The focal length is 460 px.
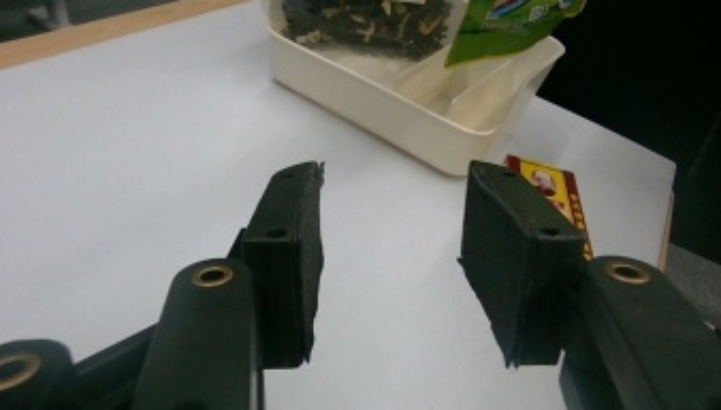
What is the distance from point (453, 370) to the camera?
0.837 ft

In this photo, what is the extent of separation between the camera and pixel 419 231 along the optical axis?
0.33m

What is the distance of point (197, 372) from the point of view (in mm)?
56

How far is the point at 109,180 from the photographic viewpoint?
0.31 metres

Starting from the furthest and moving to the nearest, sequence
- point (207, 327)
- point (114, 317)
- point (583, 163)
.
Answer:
point (583, 163) → point (114, 317) → point (207, 327)

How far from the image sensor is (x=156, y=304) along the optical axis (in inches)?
9.78

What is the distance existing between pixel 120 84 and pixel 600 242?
1.357 ft

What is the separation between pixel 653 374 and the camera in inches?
2.13

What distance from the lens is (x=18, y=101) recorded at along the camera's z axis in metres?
0.35

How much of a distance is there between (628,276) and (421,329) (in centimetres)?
20.6

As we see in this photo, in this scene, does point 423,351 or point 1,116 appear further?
point 1,116

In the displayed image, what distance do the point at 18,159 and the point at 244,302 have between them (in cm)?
31.9

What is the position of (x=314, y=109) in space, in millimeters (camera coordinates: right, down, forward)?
(-41, -85, 422)

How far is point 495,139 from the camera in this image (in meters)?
0.37

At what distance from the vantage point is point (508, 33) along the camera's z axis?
1.015ft

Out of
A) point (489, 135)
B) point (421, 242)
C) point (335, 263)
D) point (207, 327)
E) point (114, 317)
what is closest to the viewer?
point (207, 327)

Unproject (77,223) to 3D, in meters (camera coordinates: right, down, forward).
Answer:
(-0.169, 0.011, 0.277)

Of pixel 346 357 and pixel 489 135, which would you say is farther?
pixel 489 135

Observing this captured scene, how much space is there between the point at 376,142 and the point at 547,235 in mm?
333

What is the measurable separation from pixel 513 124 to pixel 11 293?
0.38 meters

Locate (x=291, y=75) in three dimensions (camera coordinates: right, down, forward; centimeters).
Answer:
(-6.2, -11.5, 41.8)

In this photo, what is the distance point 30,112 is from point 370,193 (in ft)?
0.84
